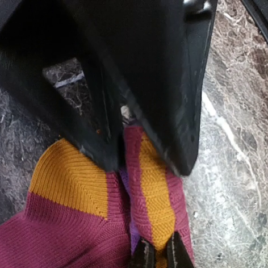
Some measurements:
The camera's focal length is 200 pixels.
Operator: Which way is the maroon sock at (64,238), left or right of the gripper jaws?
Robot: left
